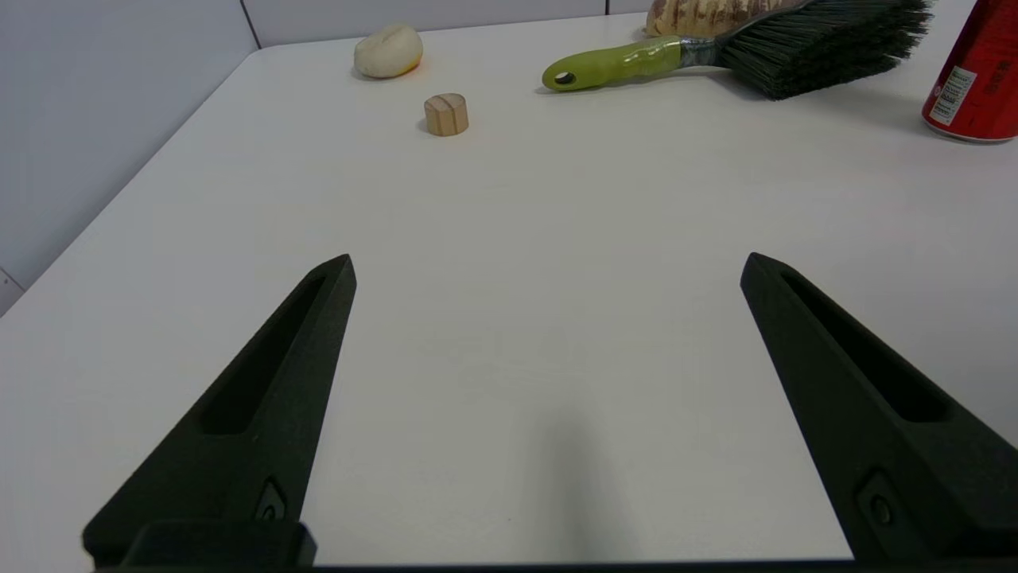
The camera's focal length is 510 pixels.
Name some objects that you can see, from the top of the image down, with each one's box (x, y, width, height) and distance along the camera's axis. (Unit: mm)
red soda can: [923, 0, 95, 142], 318 mm
green brush: [542, 0, 389, 99], 374 mm
white garlic bulb: [354, 24, 69, 54], 475 mm
wooden block: [425, 93, 43, 43], 385 mm

